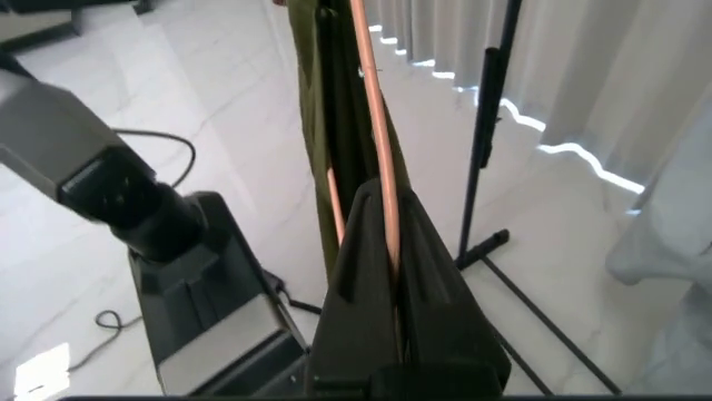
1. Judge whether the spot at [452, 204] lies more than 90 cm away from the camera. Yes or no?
Yes
